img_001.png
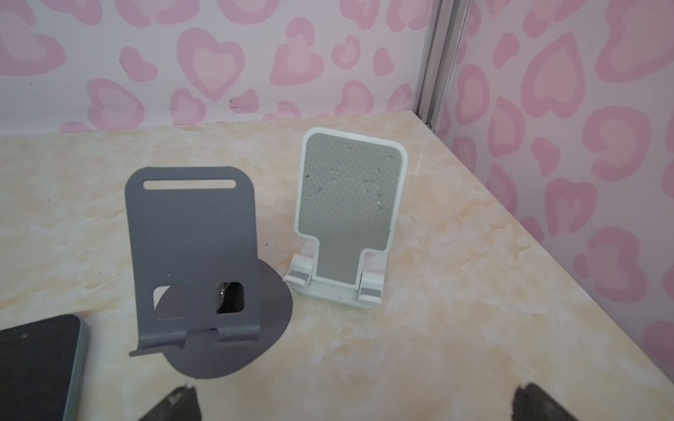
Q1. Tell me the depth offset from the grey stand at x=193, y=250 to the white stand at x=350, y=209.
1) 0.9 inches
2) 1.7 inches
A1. 2) 1.7 inches

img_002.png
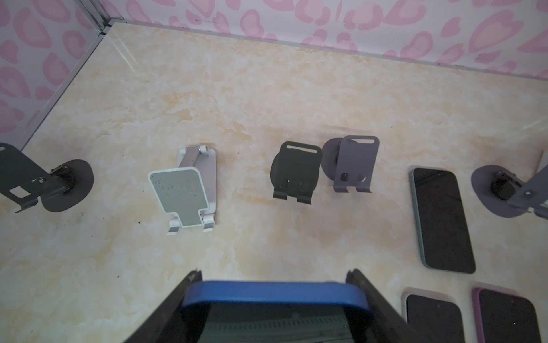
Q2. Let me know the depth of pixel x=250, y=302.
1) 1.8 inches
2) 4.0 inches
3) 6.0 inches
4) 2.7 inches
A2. 4) 2.7 inches

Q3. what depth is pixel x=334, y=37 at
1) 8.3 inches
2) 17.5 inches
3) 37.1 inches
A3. 2) 17.5 inches

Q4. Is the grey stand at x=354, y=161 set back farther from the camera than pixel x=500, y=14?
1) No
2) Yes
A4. 1) No

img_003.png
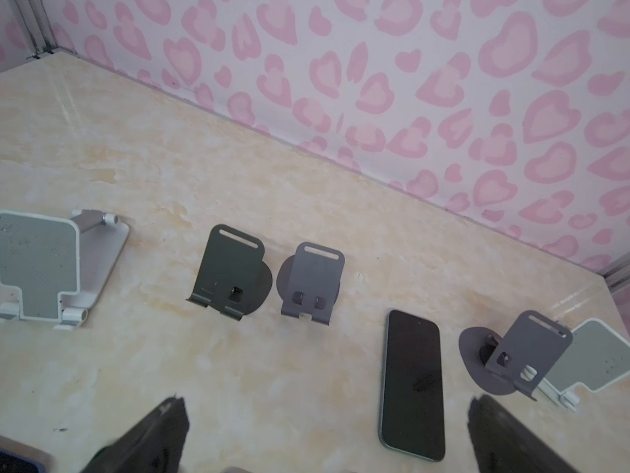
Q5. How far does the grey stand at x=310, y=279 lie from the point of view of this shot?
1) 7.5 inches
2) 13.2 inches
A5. 2) 13.2 inches

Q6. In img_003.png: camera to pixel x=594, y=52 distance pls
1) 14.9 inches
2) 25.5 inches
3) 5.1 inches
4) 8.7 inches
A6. 1) 14.9 inches

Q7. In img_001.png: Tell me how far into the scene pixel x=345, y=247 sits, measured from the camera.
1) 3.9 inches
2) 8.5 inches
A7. 2) 8.5 inches

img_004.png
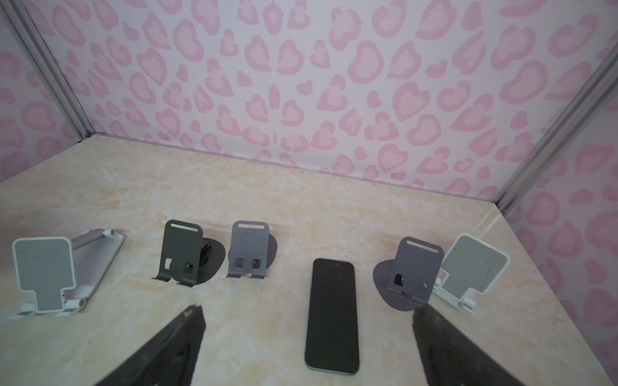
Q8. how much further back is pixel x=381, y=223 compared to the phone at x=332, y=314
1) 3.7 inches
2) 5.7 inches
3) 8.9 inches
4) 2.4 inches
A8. 2) 5.7 inches

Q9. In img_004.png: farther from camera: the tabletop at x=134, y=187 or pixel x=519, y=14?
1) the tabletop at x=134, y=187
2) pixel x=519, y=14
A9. 1) the tabletop at x=134, y=187

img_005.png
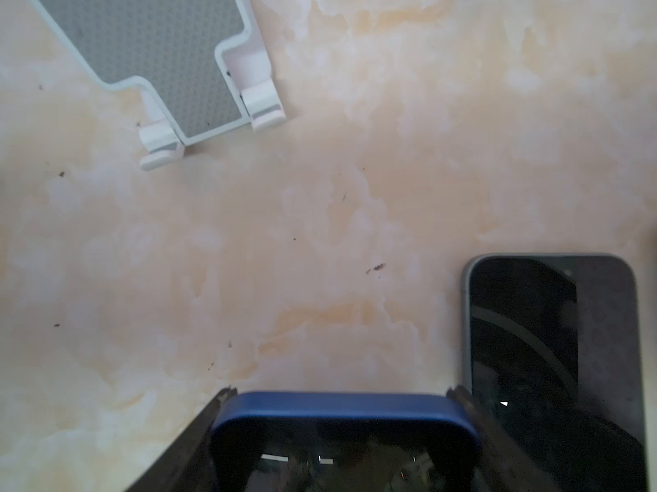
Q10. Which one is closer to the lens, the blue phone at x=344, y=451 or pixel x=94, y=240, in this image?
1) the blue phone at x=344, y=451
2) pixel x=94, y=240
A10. 1) the blue phone at x=344, y=451

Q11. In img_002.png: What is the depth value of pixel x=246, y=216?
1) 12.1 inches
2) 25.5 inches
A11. 1) 12.1 inches

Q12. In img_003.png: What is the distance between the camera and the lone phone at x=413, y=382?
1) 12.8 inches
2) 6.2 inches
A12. 1) 12.8 inches

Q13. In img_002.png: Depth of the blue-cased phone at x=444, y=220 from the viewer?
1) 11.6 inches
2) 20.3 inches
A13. 1) 11.6 inches

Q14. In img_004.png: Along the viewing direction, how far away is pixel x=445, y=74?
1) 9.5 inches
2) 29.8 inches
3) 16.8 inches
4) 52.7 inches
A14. 3) 16.8 inches

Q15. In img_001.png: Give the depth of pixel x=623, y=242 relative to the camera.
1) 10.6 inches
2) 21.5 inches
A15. 1) 10.6 inches

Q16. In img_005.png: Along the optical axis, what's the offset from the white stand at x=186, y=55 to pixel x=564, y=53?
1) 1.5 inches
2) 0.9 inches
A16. 2) 0.9 inches

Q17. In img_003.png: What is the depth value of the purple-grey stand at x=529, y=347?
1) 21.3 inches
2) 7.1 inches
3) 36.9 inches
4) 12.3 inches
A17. 4) 12.3 inches

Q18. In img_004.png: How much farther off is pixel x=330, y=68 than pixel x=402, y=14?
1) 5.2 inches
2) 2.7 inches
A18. 2) 2.7 inches

